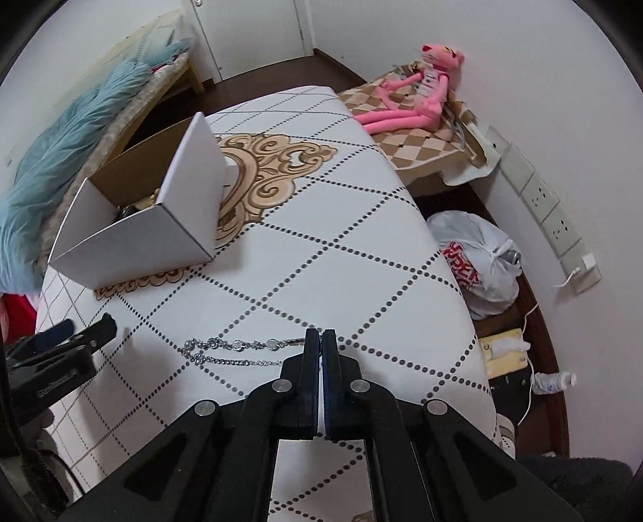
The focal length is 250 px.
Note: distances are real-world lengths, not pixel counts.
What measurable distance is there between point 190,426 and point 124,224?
131 mm

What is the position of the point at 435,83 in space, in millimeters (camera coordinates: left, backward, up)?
(-295, -440, 483)

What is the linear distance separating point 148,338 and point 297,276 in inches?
5.12

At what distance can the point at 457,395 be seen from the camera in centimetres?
11.4

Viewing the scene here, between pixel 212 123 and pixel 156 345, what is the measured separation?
304mm

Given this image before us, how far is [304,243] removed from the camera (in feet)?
0.562

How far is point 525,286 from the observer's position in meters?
0.471

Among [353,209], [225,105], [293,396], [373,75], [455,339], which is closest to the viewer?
[293,396]

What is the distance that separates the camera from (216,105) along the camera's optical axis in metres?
1.310

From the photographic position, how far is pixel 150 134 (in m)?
1.327

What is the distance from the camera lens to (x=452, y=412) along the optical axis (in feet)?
0.200

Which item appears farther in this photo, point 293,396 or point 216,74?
point 216,74

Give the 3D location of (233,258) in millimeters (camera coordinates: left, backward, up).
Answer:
(64, -175, 11)

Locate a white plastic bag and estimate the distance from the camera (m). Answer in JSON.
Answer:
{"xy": [478, 257], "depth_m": 0.416}

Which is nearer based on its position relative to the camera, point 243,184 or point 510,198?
point 243,184

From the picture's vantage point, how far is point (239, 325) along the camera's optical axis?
0.152 metres

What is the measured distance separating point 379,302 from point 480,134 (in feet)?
1.986

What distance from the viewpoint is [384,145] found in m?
0.541

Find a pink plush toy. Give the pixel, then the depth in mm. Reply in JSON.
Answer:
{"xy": [418, 96], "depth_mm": 509}

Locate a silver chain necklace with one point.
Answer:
[238,345]

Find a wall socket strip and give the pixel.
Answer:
(543, 201)
